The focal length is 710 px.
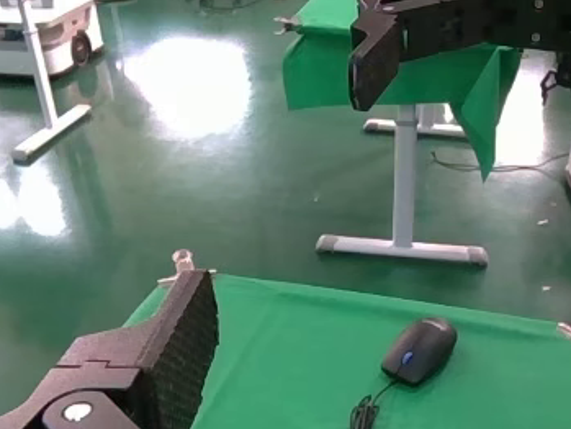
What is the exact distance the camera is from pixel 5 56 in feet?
11.777

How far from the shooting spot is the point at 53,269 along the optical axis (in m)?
2.197

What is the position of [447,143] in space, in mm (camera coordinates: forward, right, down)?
(2910, 677, -295)

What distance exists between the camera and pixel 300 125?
308.2 centimetres

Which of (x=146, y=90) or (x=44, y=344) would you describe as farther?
(x=146, y=90)

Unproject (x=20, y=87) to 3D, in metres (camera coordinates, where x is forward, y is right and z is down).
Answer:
(3.495, -1.175, -0.568)

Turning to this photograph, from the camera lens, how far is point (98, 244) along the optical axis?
231.0cm

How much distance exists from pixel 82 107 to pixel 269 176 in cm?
97.6

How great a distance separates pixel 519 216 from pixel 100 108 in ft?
6.131

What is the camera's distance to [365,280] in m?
2.093

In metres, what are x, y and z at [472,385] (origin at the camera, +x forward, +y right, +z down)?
(0.781, 0.213, 0.195)

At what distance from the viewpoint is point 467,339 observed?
2.797ft

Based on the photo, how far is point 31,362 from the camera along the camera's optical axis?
183.5cm

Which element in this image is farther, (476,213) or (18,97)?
(18,97)

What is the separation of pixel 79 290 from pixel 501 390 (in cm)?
155.0

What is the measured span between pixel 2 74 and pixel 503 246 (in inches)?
100.94

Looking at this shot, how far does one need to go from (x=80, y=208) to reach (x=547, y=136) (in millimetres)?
1872

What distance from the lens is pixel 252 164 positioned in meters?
2.781

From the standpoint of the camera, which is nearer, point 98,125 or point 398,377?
point 398,377

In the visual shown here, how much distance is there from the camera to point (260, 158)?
2818 mm

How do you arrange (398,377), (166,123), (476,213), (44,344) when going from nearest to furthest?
(398,377)
(44,344)
(476,213)
(166,123)

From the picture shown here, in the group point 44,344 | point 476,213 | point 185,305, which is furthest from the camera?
point 476,213

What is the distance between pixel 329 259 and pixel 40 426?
210.1 cm
